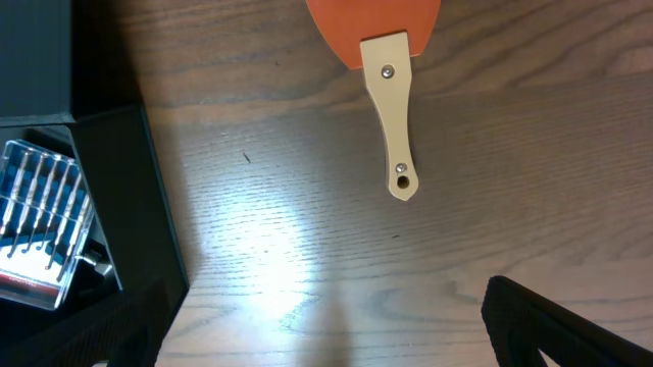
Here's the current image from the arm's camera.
pixel (379, 216) depth - 297 millimeters
viewer distance to pixel (528, 201) - 294 millimeters
direct distance pixel (416, 19)–pixel (379, 216) - 160 millimeters
